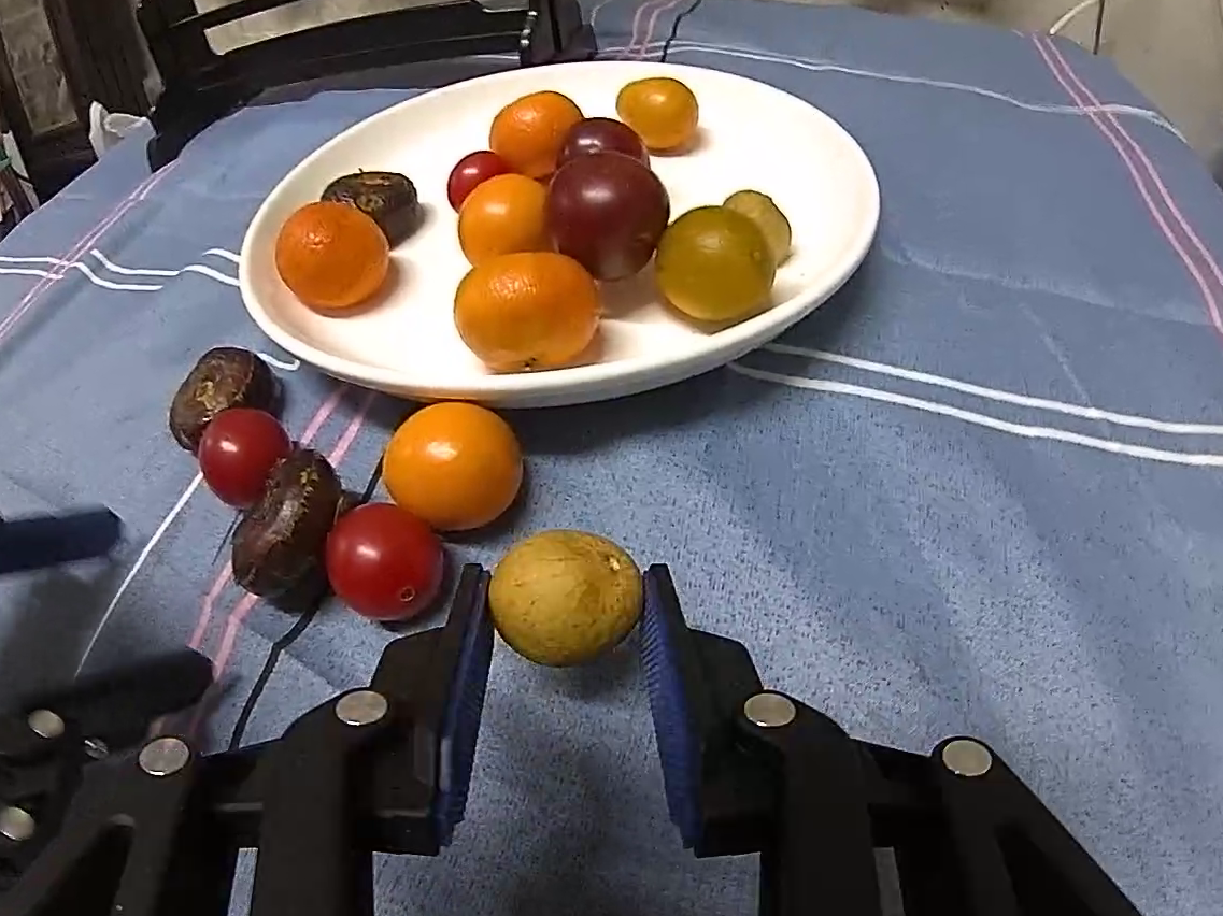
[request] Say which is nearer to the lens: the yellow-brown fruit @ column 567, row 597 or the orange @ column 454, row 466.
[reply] the yellow-brown fruit
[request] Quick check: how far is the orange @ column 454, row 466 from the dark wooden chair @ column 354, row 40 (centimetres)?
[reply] 41 centimetres
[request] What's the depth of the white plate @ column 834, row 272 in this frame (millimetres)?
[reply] 182 millimetres
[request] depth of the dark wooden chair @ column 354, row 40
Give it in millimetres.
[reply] 418 millimetres
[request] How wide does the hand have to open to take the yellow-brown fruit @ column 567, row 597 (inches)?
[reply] 1 inch
